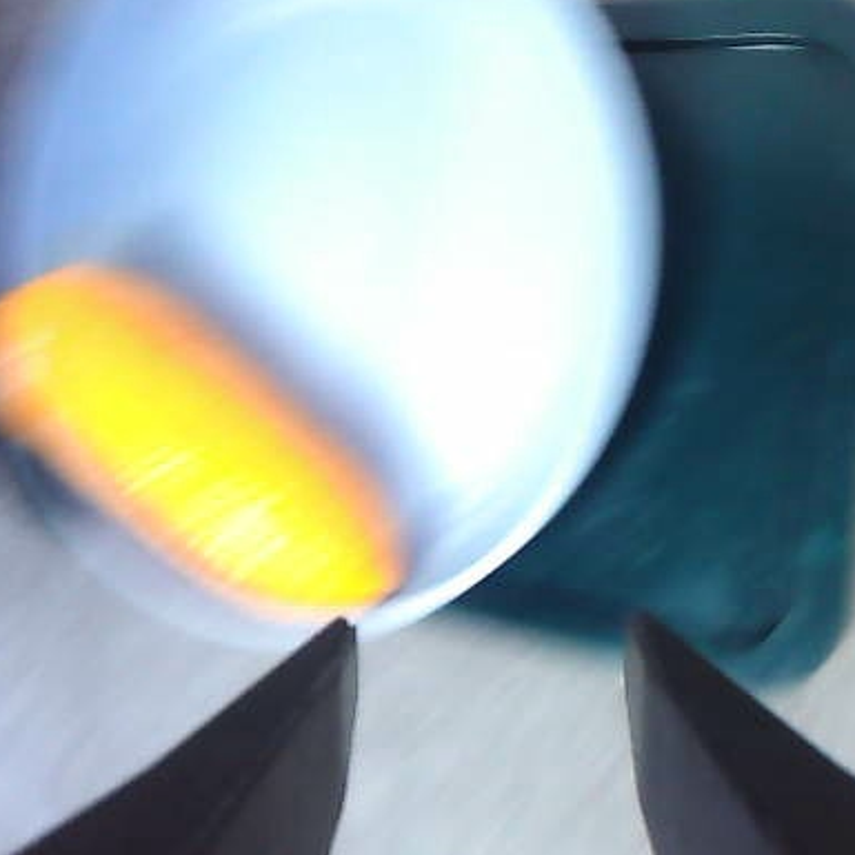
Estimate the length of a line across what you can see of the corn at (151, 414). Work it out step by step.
Physical span ≈ 13.3 cm
Edges: (1, 299), (387, 595)
Span in pixels = √((387 − 1)² + (595 − 299)²) = 486 px
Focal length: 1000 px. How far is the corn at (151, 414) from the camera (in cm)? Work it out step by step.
Distance = focal length × physical span ÷ span in pixels = 1000 × 13.3 ÷ 486 = 27.4 cm
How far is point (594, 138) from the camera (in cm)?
23.9
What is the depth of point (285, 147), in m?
0.288
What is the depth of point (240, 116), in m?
0.293
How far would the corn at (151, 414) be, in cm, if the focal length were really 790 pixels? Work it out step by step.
Distance = focal length × physical span ÷ span in pixels = 790 × 13.3 ÷ 486 = 21.6 cm
